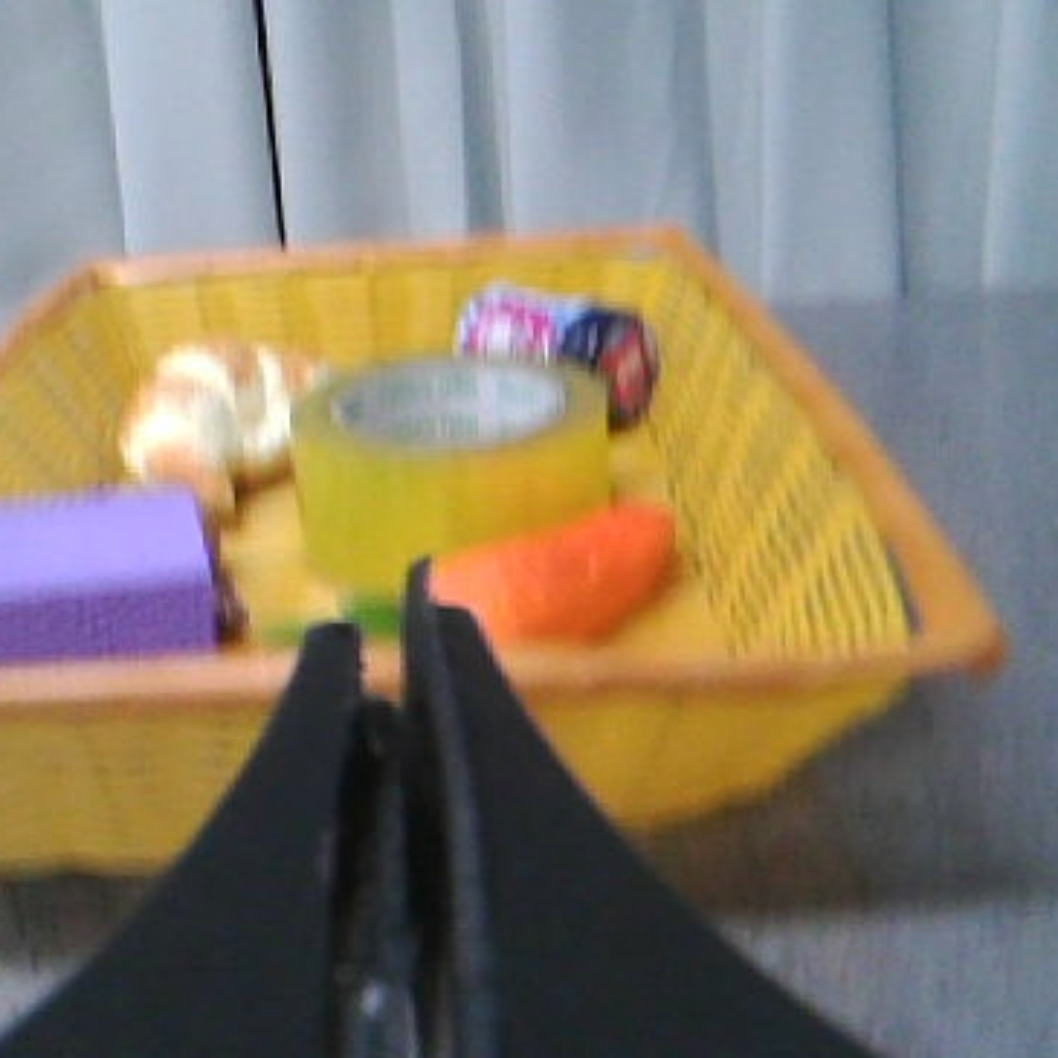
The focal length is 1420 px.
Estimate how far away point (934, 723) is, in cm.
38.6
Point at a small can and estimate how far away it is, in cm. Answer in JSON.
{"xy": [508, 323], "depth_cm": 60.3}
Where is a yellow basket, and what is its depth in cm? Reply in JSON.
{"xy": [830, 592], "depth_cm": 35.8}
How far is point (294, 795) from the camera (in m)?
0.085
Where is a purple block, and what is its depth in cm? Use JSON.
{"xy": [71, 572], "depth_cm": 34.4}
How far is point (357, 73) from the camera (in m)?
0.772
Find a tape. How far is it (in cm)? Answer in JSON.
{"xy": [424, 456], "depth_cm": 44.8}
